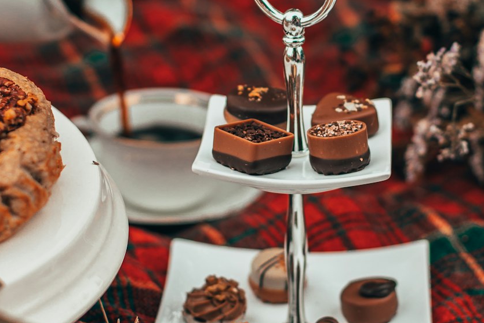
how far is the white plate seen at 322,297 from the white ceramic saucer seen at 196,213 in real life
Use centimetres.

~13.6 cm

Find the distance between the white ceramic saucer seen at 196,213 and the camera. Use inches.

~33.3 in

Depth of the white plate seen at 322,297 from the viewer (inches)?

~29.1 in

